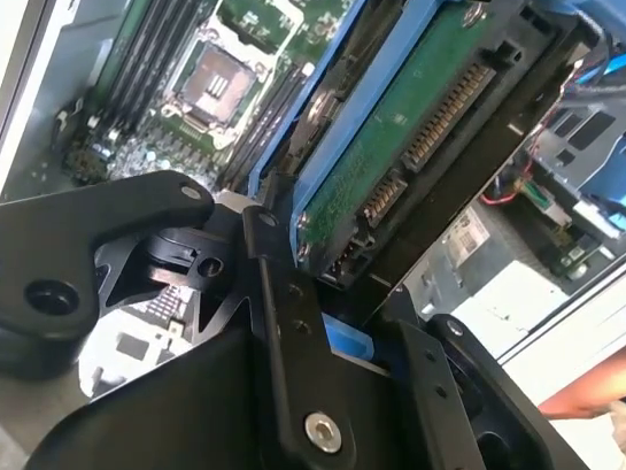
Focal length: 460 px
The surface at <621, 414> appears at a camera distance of 866 millimeters.
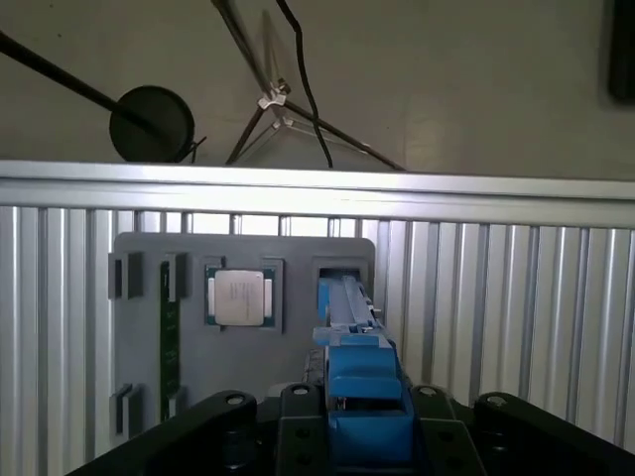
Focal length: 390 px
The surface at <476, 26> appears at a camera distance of 1083 millimeters.
